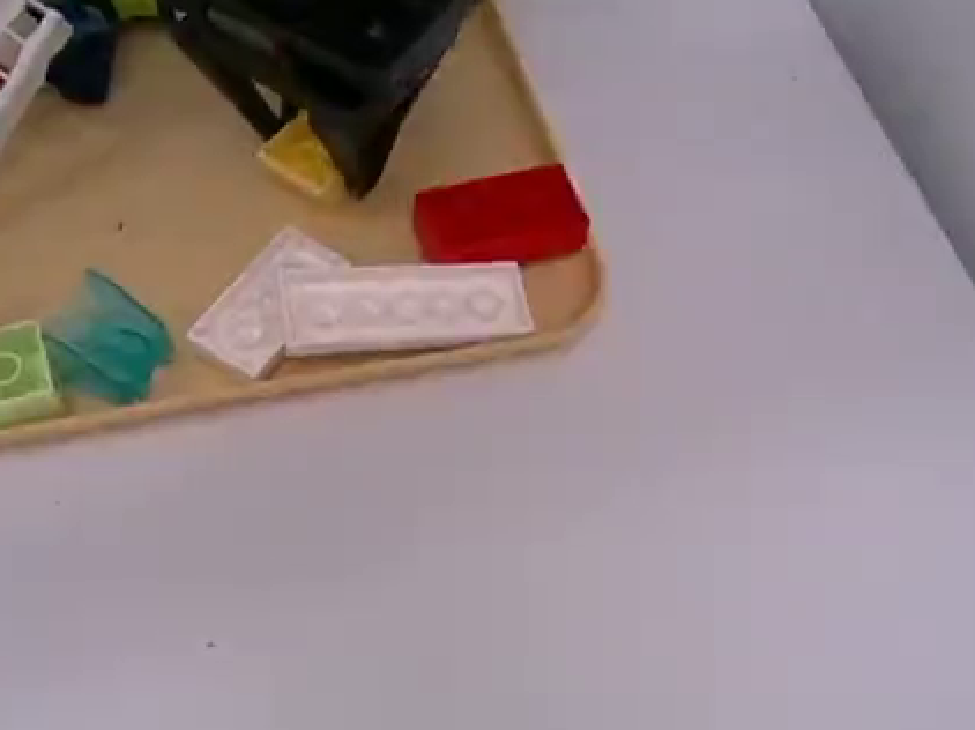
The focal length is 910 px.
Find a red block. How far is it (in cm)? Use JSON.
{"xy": [502, 211], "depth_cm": 36.2}
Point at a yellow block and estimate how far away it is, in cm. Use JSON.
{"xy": [303, 155], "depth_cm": 37.0}
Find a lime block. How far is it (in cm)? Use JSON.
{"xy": [8, 375], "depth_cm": 32.0}
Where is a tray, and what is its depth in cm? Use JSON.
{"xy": [333, 375], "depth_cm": 34.3}
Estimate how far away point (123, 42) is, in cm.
41.5
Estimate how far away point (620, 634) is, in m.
0.32
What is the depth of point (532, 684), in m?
0.31
